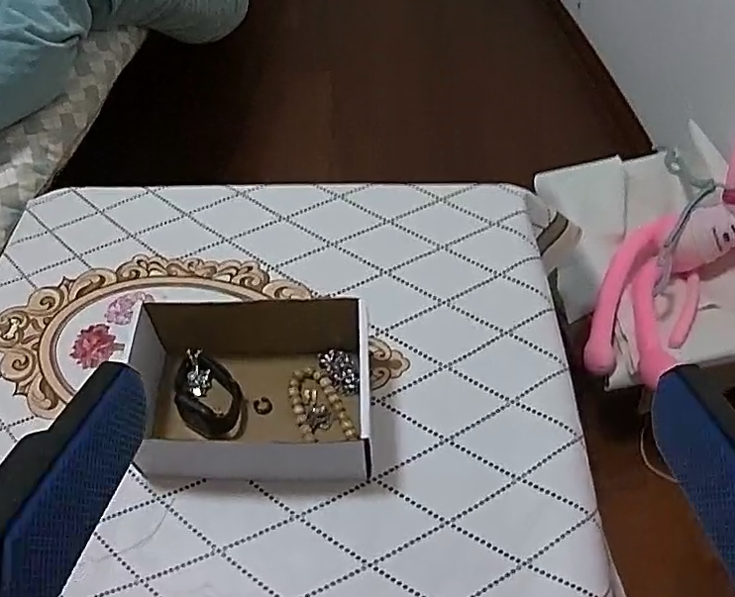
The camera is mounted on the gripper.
[request] Give me the depth of the small open cardboard box at (256,457).
[reply] 0.406 m
[request] Give me the depth of the black watch at (210,398).
[reply] 0.487 m
[request] Give me the depth of the pink plush toy at (694,272).
[reply] 0.863 m
[request] Give me the depth of the white diamond-pattern table at (322,590).
[reply] 0.390 m
[request] Give me the depth of the point at (287,122).
[reply] 1.479 m
[request] Give me the depth of the point at (312,461).
[reply] 0.414 m
[request] Report the point-to-point distance between the small open cardboard box at (256,457) and the pink plush toy at (694,272).
[reply] 0.756 m
[request] how far away is the point at (553,260) from the camera in this shot
[reply] 0.706 m
